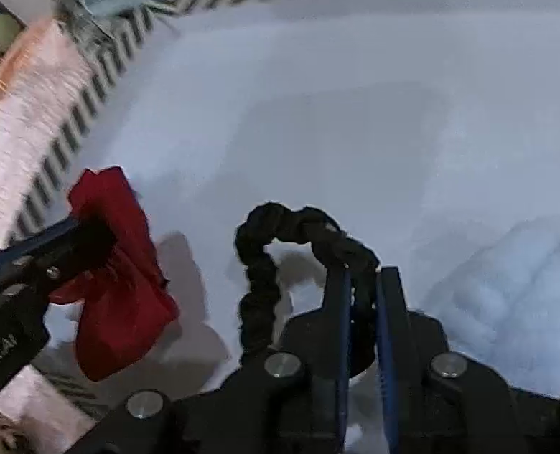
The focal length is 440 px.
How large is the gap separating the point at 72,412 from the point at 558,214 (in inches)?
9.07

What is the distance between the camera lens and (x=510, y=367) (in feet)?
0.304

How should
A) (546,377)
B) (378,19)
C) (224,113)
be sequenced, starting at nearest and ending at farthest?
(546,377), (378,19), (224,113)

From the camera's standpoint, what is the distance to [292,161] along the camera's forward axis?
190 millimetres

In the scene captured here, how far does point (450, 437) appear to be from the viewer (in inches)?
2.62

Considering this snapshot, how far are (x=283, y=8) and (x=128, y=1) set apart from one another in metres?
0.170

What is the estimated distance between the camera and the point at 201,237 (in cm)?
19.6

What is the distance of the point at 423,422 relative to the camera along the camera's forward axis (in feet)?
0.230

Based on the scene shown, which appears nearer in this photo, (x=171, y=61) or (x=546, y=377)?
(x=546, y=377)

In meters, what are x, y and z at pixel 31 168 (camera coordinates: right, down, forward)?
(-0.206, -0.040, 0.319)

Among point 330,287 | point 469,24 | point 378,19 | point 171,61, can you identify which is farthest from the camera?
point 171,61

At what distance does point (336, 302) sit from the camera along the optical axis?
0.351 feet

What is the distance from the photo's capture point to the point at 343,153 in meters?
0.179

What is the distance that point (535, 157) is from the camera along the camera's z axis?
14.0cm

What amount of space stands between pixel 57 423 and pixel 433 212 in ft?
0.680

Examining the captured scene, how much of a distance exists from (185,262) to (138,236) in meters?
0.035

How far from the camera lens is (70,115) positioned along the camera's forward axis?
24.5cm

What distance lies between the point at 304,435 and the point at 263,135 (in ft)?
0.509

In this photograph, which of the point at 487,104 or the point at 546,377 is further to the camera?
the point at 487,104

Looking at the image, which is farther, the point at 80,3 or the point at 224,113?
the point at 80,3

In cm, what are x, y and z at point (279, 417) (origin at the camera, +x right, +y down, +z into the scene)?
(-0.1, 3.5, 7.6)

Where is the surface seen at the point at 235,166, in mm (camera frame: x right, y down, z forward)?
(-21, -28, 204)

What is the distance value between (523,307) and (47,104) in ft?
1.316
